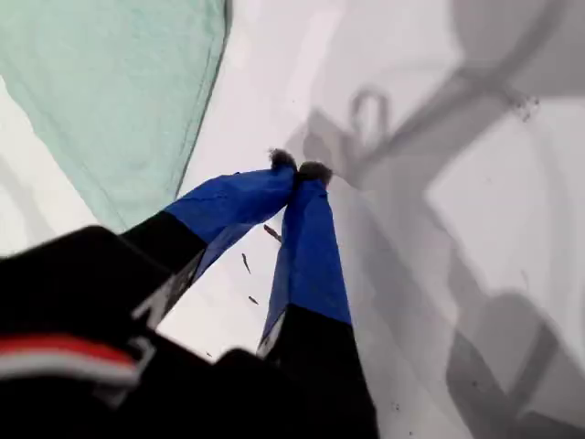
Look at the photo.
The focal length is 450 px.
**Depth-wise, the point at x=563, y=385 or the point at x=188, y=176: which comes first?**
point at x=563, y=385

**Quick one: depth of the point at x=69, y=188? I need it in centimeters. Round it. Leave out the unit.**
34

**camera to the point at x=341, y=30 distance pls
I need it in centimeters. Round it. Leave out the unit.**
17

**Is the point at x=347, y=86 less than 43 centimetres out from the lens? (Y/N)**
Y

